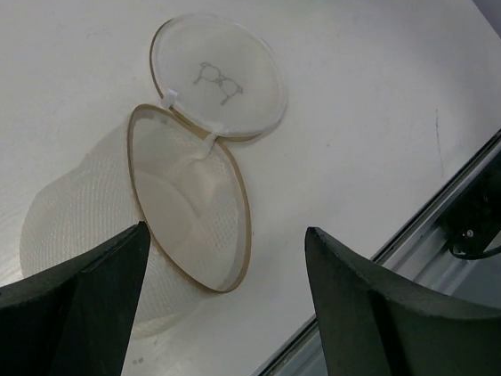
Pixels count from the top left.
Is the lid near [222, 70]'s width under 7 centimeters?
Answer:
No
